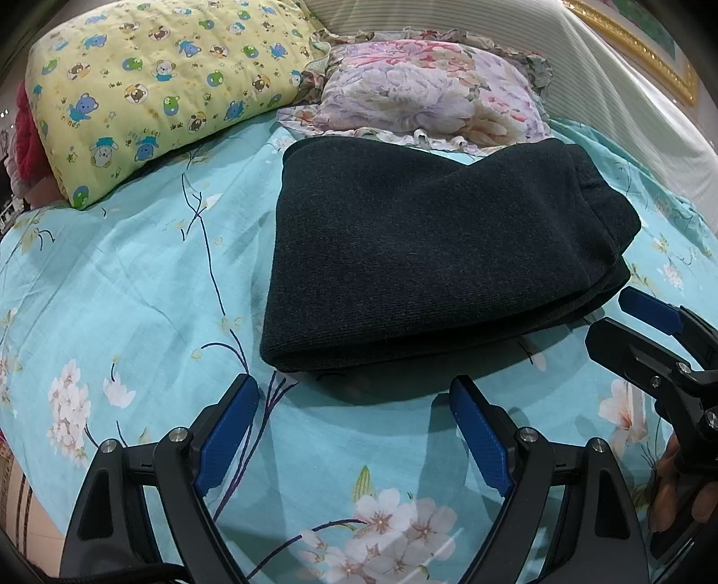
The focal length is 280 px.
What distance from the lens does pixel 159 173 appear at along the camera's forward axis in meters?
0.249

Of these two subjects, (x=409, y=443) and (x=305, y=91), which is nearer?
(x=409, y=443)

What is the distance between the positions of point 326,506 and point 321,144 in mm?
194

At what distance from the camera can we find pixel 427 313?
0.092 m

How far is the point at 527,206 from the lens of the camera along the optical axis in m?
0.110

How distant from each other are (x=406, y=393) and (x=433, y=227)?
0.076 metres

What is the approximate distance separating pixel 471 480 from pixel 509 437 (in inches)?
1.70

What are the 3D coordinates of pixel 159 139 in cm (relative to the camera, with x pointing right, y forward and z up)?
(-22.3, 22.0, 18.6)

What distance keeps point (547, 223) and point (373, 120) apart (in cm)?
32.0

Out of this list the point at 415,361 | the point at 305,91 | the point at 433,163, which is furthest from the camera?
the point at 305,91

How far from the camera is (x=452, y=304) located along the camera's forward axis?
92 millimetres

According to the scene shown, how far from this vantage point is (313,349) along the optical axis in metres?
0.099

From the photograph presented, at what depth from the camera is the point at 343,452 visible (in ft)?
0.342

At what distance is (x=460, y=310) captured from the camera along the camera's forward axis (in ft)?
0.303

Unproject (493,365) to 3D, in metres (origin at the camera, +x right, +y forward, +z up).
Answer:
(0.076, 0.133, -0.034)

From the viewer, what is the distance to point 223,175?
261mm

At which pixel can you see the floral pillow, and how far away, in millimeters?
[430,90], 301 millimeters

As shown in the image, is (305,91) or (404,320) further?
(305,91)
